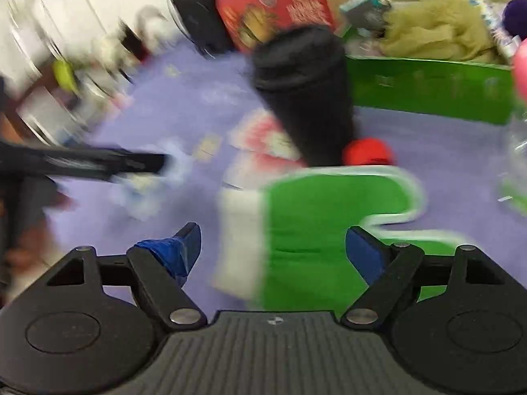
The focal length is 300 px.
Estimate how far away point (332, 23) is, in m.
0.451
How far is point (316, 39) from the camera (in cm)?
21.1
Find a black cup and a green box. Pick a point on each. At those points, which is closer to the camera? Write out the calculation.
Black cup: pixel (301, 78), depth ≈ 20.6 cm
Green box: pixel (458, 89), depth ≈ 24.0 cm
Compare the depths: 20.6 < 24.0
Answer: black cup
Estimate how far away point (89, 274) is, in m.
0.064
